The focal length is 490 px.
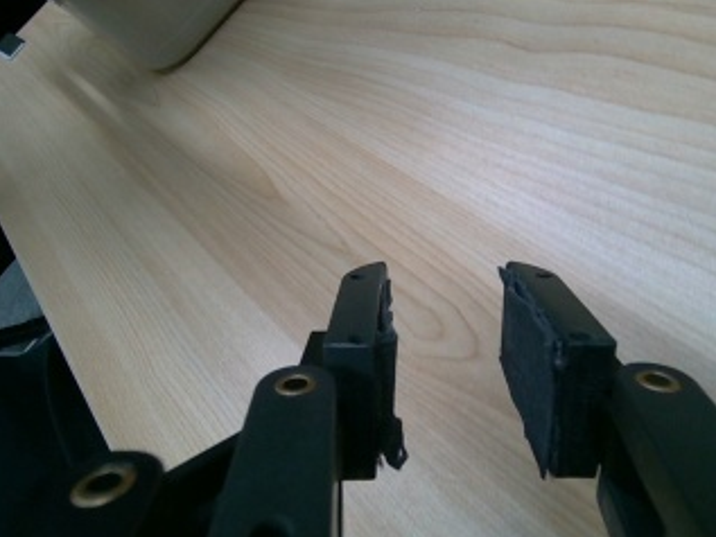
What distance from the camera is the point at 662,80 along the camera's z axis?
0.16m

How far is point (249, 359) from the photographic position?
0.19m

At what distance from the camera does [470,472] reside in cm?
13.2

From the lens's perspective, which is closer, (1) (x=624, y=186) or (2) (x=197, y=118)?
(1) (x=624, y=186)

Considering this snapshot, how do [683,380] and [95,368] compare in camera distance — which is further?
[95,368]

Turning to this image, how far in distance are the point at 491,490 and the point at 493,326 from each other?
0.05m

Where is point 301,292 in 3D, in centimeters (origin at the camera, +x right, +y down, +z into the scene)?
(-2.1, 0.9, 19.0)

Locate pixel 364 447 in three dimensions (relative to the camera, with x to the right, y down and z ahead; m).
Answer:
(0.001, 0.027, 0.075)

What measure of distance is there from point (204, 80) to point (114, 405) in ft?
0.62

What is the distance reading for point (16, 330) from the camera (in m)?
1.38

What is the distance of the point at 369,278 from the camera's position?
96 mm

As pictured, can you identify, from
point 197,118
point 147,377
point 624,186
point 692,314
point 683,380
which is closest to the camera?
point 683,380

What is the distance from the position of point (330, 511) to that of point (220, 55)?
307 millimetres

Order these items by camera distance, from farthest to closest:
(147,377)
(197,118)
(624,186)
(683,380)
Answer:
1. (197,118)
2. (147,377)
3. (624,186)
4. (683,380)

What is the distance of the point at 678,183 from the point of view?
5.46 inches

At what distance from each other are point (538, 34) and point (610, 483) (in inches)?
7.02

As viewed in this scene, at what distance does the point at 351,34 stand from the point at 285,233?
0.12m

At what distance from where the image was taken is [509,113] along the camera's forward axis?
18.0 centimetres

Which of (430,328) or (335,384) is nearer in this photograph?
(335,384)

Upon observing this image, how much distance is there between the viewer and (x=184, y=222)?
0.25 m

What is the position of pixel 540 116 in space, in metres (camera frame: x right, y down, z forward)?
(0.067, -0.055, 0.173)

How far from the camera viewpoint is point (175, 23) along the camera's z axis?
0.987ft

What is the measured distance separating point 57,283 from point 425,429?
8.96 inches
